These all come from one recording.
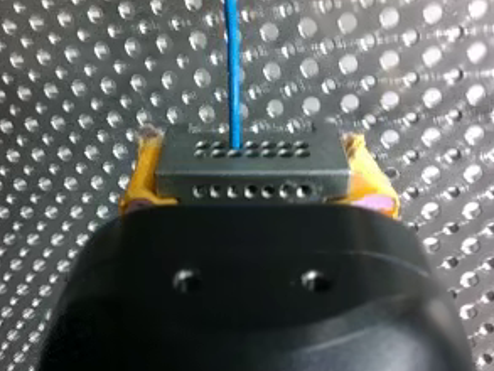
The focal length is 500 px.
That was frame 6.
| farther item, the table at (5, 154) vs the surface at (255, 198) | table at (5, 154) |
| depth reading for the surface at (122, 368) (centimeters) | 6.5 |
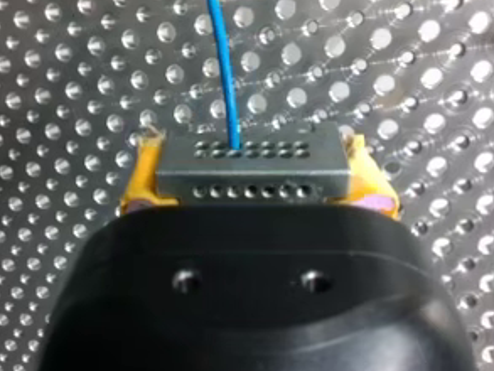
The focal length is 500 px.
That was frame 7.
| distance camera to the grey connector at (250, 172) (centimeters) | 11.2 |
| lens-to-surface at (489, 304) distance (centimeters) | 25.1 |
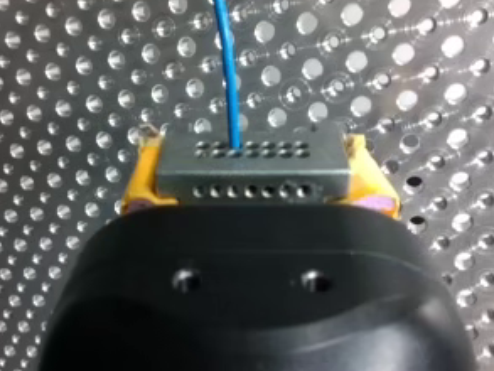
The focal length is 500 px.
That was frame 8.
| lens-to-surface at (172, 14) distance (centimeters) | 24.8 |
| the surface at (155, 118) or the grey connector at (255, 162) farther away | surface at (155, 118) |
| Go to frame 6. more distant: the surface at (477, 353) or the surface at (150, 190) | surface at (477, 353) |
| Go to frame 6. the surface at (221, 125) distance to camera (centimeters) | 29.1 |
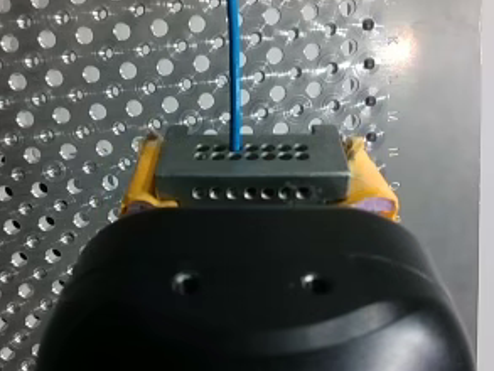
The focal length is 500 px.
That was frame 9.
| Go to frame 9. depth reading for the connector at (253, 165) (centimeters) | 11.5 |
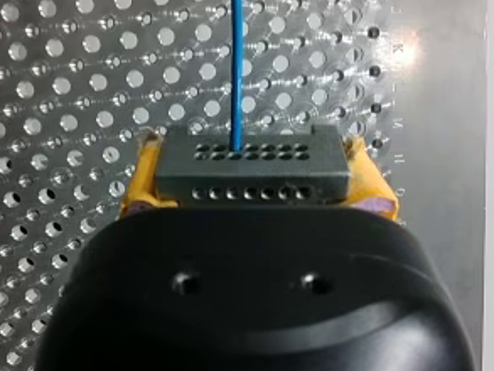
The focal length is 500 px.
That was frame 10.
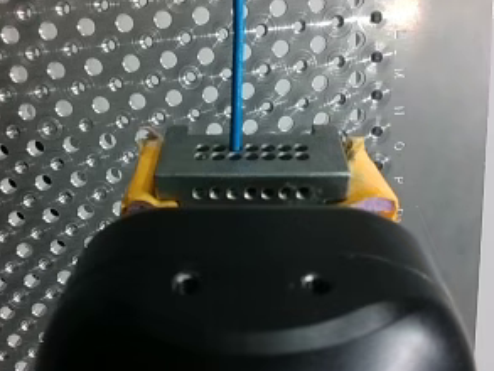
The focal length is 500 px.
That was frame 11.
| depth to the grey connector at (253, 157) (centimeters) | 11.9 |
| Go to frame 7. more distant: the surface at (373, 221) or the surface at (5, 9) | surface at (5, 9) |
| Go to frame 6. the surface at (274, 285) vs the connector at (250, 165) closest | surface at (274, 285) |
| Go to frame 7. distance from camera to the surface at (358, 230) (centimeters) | 8.0 |
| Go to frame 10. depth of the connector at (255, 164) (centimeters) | 12.0 |
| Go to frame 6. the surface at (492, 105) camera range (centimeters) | 25.1 |
